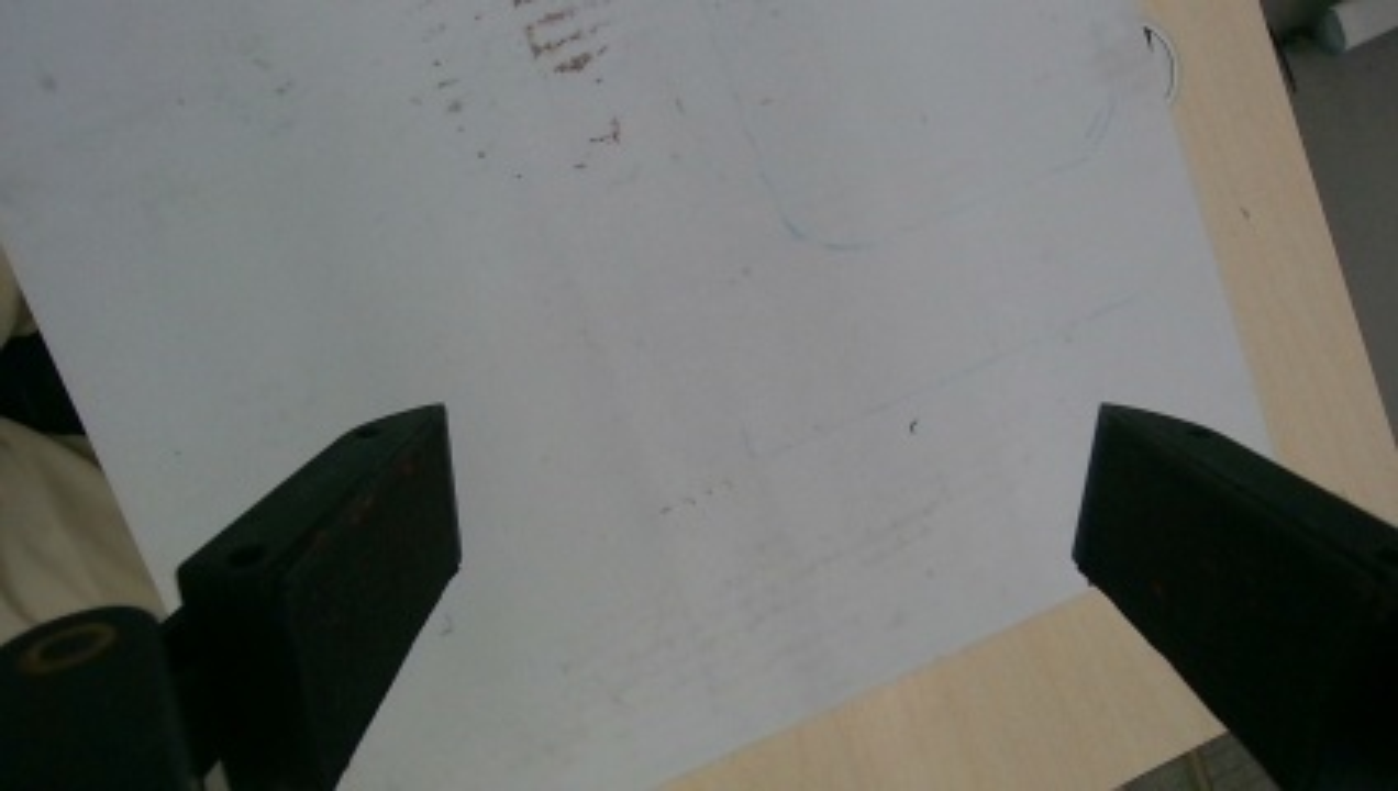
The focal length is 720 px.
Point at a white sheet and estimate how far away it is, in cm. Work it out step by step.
Location: (743, 331)
Opposite edges: (77, 395), (1376, 395)
Size in pixels = 1376 − 77 = 1299 px
True size ≈ 62.8 cm
Distance from the camera = focal length × true size ÷ size in pixels = 720 × 62.8 ÷ 1299 = 34.8 cm
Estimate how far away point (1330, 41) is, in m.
1.104
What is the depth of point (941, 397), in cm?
34.2
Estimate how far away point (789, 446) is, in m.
0.331
